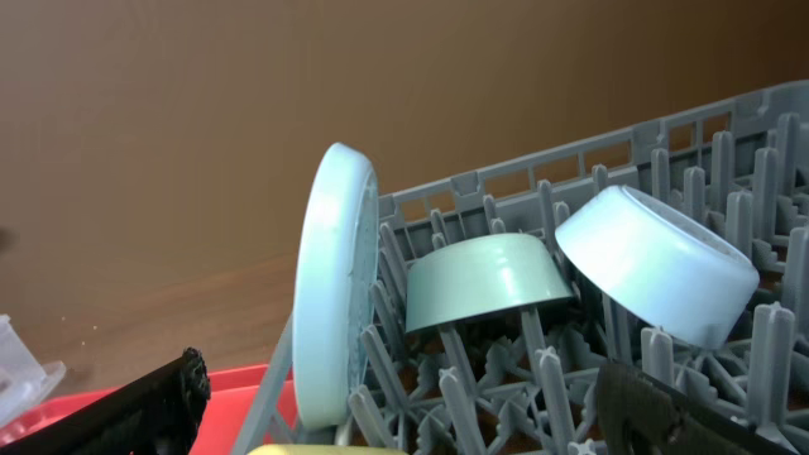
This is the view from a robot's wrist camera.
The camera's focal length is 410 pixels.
Input: How far does the pale green round dish at [489, 273] sit to either side of the jaws in centimetres? No need to be exact.
Output: Right by 5 centimetres
Input: How much approach distance remains between the fingertips and the pale green round dish at [489, 273] in centimetres? No need to be exact.
Output: ~15 centimetres
